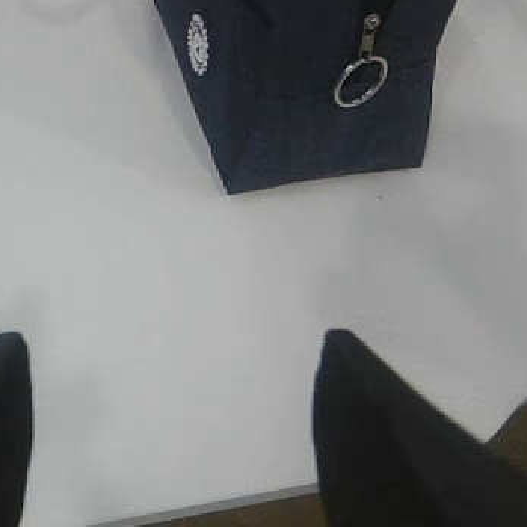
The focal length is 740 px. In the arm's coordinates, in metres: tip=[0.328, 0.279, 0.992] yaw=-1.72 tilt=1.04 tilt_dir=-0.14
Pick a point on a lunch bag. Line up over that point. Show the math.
Lunch bag: pixel (310, 18)
Spot straight below the gripper: below the picture
Offset right in the picture ≈ 0.067 m
Offset up in the picture ≈ 0.236 m
Picture right, in the arm's axes = (cos(yaw), sin(yaw)) = (cos(-1.72), sin(-1.72)) = (-0.149, -0.989)
Picture up, in the arm's axes = (-sin(yaw), cos(yaw)) = (0.989, -0.149)
Move = offset right * picture right + offset up * picture up = 0.067 * (-0.149, -0.989) + 0.236 * (0.989, -0.149) = (0.223, -0.101) m
New position = tip + move = (0.328, 0.279) + (0.223, -0.101) = (0.551, 0.178) m
Length of the move = sqrt(0.223^2 + (-0.101)^2) = 0.245 m
Lined up already (within 0.02 m)? 0.245 >= 0.02, so no
